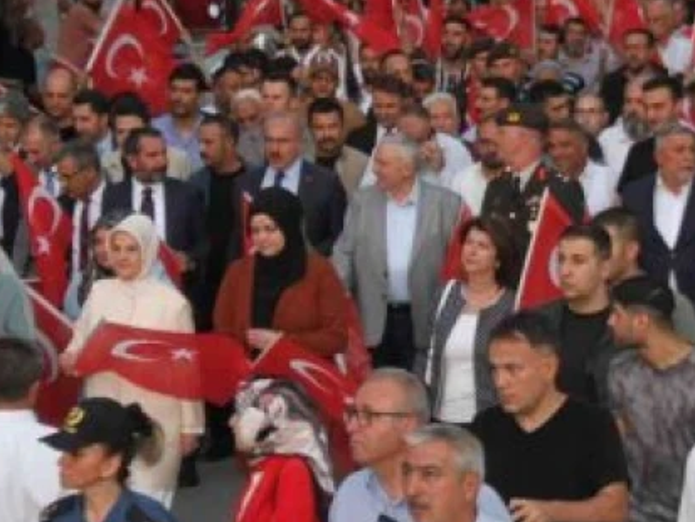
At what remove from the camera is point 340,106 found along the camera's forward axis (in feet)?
53.4

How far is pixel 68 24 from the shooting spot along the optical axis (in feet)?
77.9

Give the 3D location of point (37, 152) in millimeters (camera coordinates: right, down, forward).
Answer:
(-1407, -494, 15537)

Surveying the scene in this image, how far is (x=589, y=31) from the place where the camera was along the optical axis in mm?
21964

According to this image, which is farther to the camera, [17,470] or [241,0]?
[241,0]

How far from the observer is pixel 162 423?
11.8 m

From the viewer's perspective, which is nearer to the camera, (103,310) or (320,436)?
(320,436)

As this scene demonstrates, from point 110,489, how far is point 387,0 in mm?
13657

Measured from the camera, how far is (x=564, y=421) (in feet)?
28.9

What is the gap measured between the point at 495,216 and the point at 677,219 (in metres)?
0.84

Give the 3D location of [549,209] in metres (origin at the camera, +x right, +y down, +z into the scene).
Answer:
(0.72, -0.18, 12.08)

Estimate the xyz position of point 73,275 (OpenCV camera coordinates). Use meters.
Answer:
(-1.18, 0.06, 14.73)

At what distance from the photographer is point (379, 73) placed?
1900cm

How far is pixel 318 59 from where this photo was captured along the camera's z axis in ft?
63.4

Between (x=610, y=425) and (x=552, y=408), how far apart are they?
0.16 metres

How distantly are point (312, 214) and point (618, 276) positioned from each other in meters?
4.28

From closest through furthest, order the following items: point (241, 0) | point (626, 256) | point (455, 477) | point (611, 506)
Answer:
point (455, 477) → point (611, 506) → point (626, 256) → point (241, 0)

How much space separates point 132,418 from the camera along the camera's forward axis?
339 inches

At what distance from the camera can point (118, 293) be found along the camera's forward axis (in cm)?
1192

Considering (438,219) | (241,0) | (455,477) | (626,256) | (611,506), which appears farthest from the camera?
(241,0)

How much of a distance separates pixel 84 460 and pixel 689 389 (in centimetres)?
186

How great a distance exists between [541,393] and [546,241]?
313 cm

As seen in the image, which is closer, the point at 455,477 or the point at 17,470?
the point at 455,477
